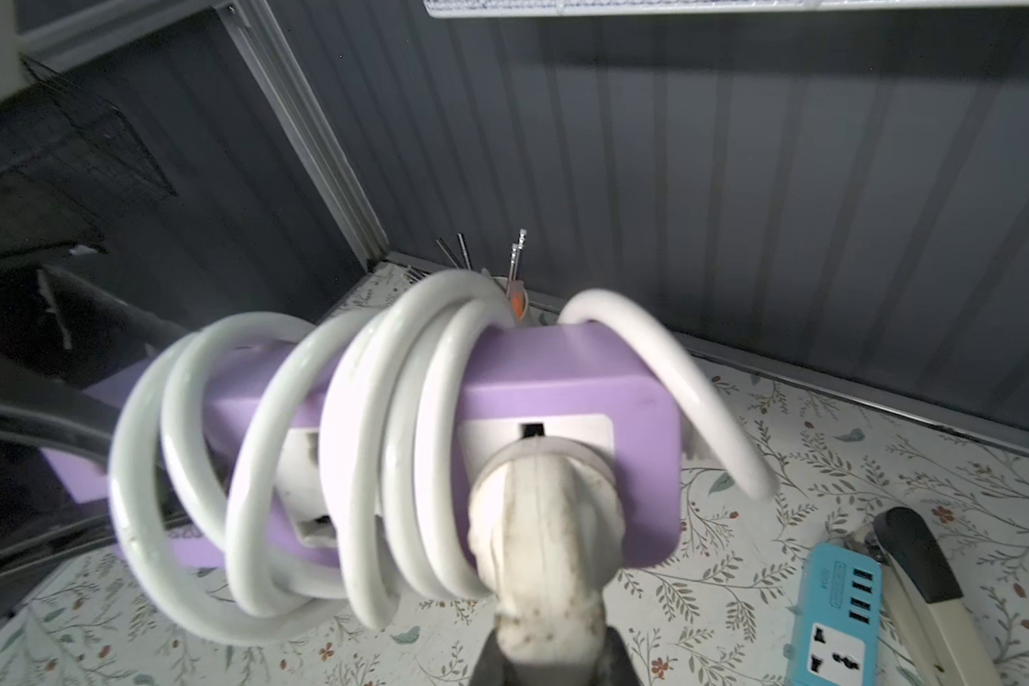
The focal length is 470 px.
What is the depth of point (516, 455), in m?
0.093
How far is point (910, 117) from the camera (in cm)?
32.9
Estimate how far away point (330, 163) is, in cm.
72.2
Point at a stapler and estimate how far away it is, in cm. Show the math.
Pixel: (921, 592)
Edges: (909, 653), (972, 622)
Apparent size = sqrt((972 - 909)^2 + (653 - 622)^2) = 70 px
Actual size: about 4.9 cm
Distance = focal length * actual size / apparent size = 470 * 4.9 / 70 = 32.9 cm
